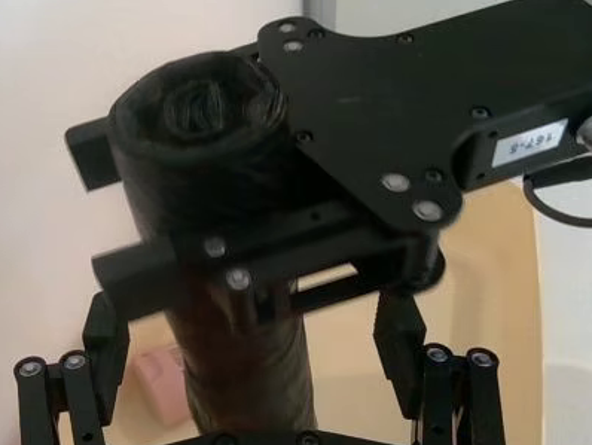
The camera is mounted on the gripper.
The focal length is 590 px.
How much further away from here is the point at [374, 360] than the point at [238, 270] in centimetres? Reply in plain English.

Depth difference is 30.2 centimetres.

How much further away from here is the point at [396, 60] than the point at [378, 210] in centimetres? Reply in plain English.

Depth difference is 3.4 centimetres.

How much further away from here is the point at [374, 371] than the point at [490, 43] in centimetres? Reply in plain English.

Depth difference is 26.9 centimetres.

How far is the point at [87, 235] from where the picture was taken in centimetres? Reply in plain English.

Depth: 33.8 centimetres.

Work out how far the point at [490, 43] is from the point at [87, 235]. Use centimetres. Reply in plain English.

Roughly 25.7 centimetres in a straight line.

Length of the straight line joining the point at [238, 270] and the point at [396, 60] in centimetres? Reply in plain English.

Around 6.6 centimetres.

